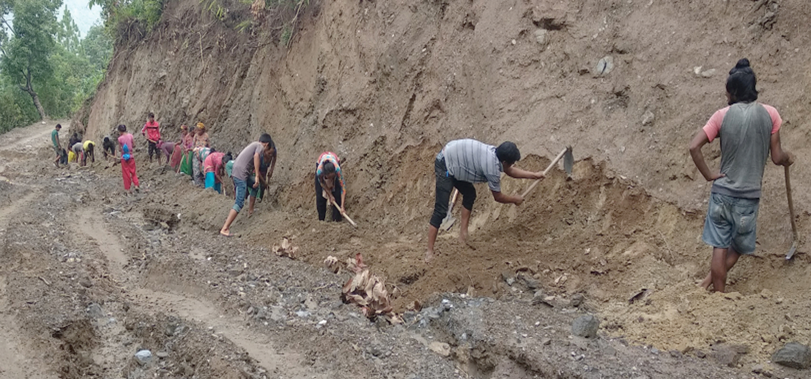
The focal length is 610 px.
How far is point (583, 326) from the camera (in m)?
4.062
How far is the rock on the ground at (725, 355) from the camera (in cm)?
363.9
